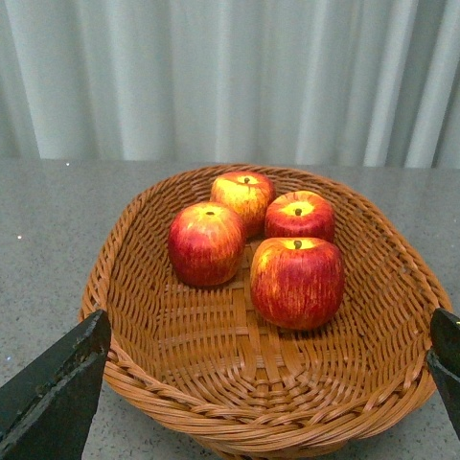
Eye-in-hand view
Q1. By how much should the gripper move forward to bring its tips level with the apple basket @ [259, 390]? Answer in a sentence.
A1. For the fingertips to be even with the apple basket, the arm must advance 0.087 m.

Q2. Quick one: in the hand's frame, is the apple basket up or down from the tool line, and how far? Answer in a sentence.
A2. In the end effector frame, the vertical misalignment between the approach axis and the apple basket is 0.141 m down.

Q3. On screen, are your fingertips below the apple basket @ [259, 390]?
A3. No.

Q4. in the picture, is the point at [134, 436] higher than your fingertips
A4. No.

